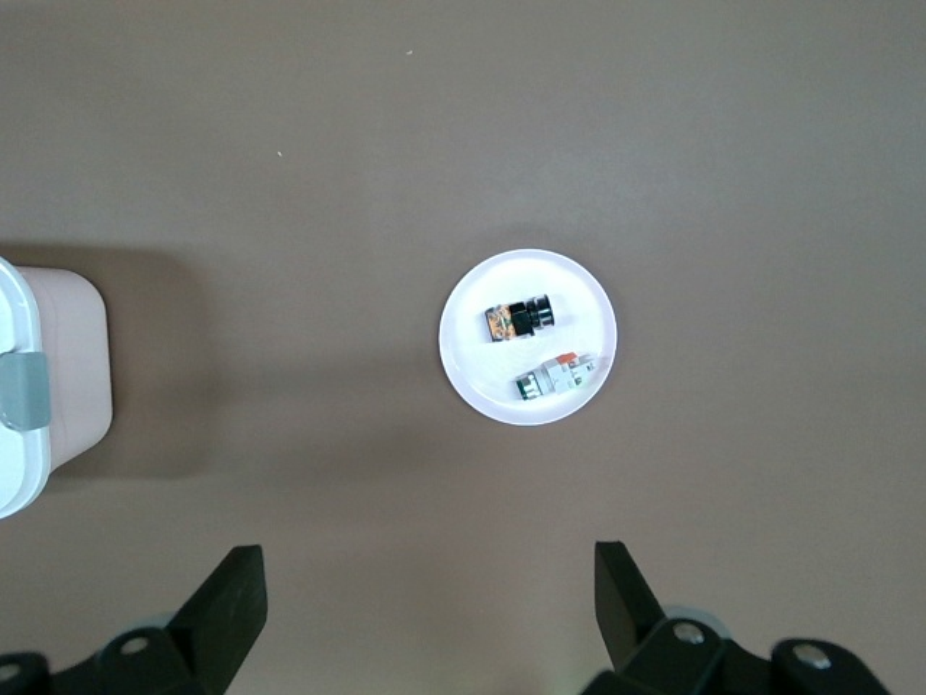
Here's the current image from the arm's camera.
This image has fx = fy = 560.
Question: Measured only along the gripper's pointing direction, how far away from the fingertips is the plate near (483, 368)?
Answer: Close to 44.0cm.

